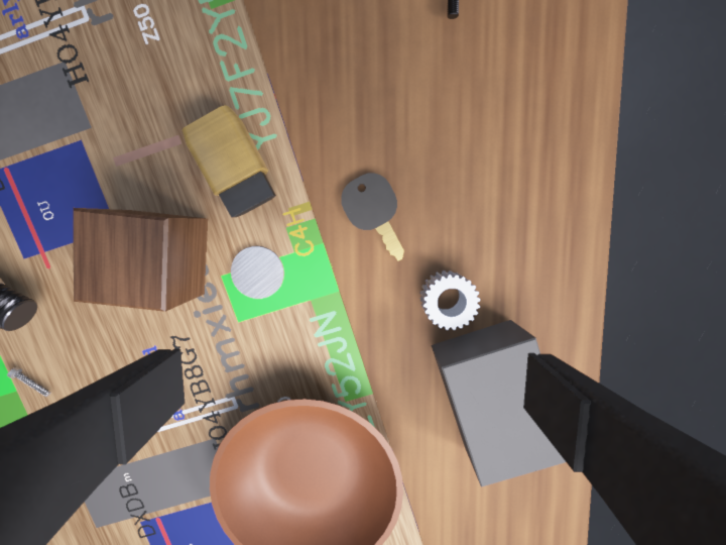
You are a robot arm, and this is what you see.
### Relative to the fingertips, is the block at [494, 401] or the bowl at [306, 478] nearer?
block

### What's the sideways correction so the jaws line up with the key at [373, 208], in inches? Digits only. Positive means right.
+0.3

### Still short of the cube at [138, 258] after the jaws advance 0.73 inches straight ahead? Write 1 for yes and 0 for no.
1

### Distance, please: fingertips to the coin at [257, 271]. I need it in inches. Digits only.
3.5

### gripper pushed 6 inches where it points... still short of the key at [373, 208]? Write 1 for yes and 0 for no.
0

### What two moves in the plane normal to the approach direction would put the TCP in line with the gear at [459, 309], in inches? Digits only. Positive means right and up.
+1.9, +0.1

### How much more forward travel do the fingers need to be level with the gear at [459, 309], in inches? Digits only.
2.6

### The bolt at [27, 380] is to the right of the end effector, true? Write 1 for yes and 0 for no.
0

